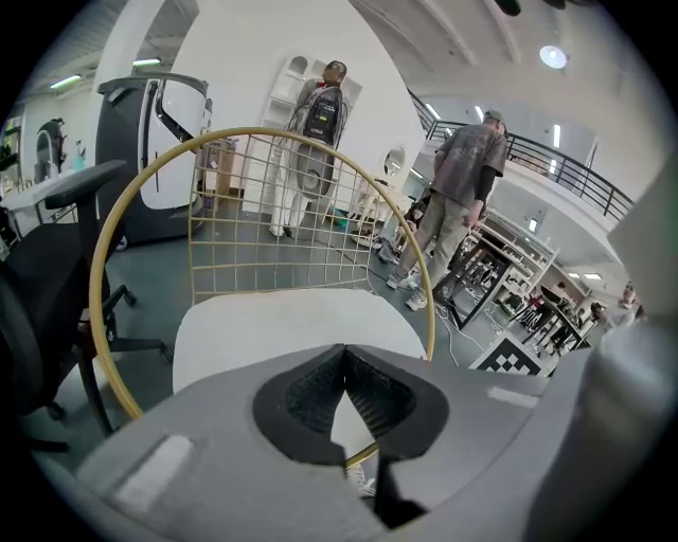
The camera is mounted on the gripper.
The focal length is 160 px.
- viewer distance to the cushion located at (287, 329) (inches): 9.7
- viewer distance to the surface at (481, 281) (inches): 109.8
- viewer distance to the surface at (288, 343) (inches): 9.0
- viewer distance to the surface at (406, 131) (inches): 84.2
- viewer distance to the surface at (263, 276) (inches): 36.7
- viewer distance to the surface at (459, 322) (inches): 51.1
- the surface at (238, 160) depth (inches): 58.9
